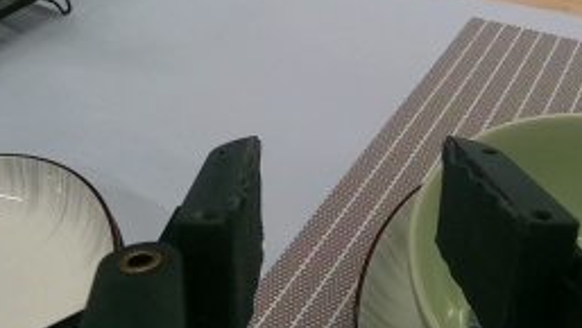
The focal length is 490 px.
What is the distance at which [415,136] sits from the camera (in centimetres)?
27.8

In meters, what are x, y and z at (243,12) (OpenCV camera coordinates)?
(-0.039, -0.125, 0.403)

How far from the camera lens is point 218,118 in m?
0.310

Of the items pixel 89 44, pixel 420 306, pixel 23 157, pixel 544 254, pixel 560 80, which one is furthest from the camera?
pixel 89 44

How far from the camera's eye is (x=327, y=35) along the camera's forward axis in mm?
364

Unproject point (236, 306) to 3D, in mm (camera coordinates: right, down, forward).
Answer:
(-8, 22, 78)

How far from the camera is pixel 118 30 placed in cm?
40.6

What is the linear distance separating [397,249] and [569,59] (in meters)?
0.208

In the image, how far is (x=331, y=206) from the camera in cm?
25.0

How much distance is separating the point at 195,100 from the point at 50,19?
0.202m

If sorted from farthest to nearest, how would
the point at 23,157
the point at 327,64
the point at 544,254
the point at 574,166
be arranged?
1. the point at 327,64
2. the point at 23,157
3. the point at 574,166
4. the point at 544,254

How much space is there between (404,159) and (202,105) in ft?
0.446

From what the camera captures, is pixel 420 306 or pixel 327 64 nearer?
pixel 420 306

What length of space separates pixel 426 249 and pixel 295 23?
26.9 centimetres

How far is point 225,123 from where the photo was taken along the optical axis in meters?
0.307

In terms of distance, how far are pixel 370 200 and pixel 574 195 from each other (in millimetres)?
96

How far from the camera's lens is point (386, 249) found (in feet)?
0.629

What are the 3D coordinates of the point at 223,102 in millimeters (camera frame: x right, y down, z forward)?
(-44, -40, 322)

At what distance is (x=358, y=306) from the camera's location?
0.572 ft

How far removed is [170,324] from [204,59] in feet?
1.052

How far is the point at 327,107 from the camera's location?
306 millimetres

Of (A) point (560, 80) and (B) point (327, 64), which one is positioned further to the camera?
(B) point (327, 64)

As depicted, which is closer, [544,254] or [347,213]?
[544,254]
